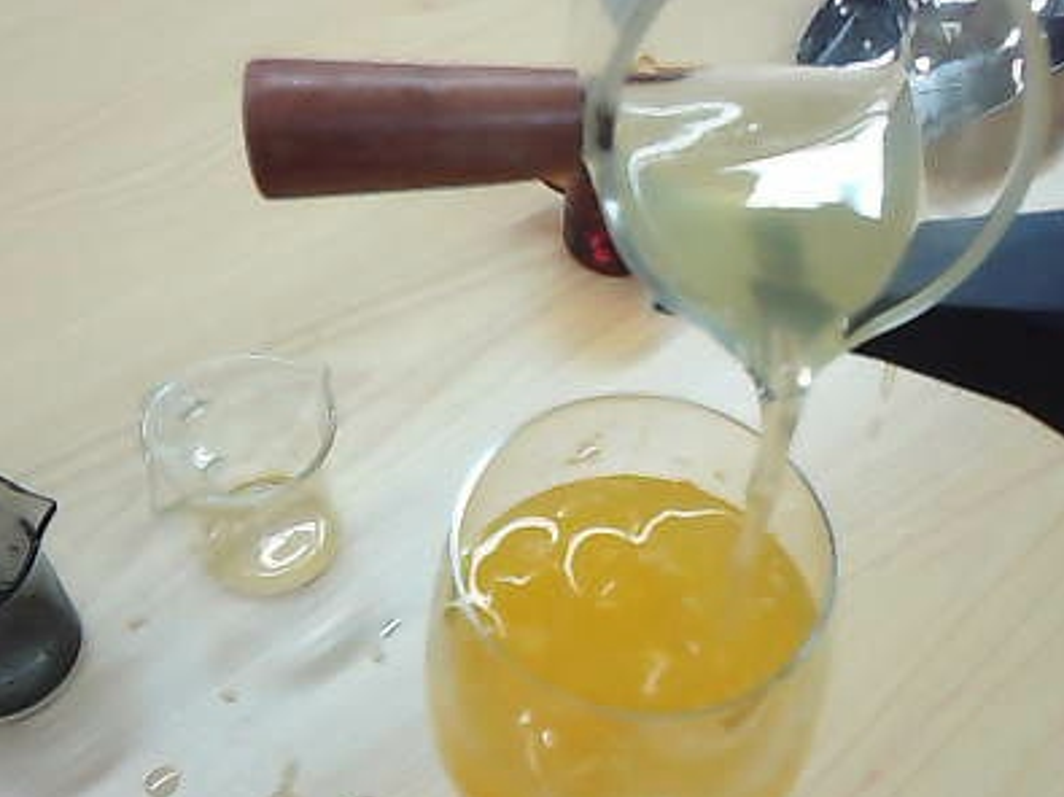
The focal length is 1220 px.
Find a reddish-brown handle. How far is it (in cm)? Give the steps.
Location: (332, 125)
Edge pixels: (246, 127), (580, 127)
Apparent span = 580 − 246 = 334 px
Actual span ≈ 4.4 cm
Distance from the camera = focal length × actual span ÷ apparent span = 1220 × 4.4 ÷ 334 = 16.1 cm
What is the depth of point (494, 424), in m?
0.470
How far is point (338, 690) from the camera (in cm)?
40.1
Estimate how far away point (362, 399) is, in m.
0.474
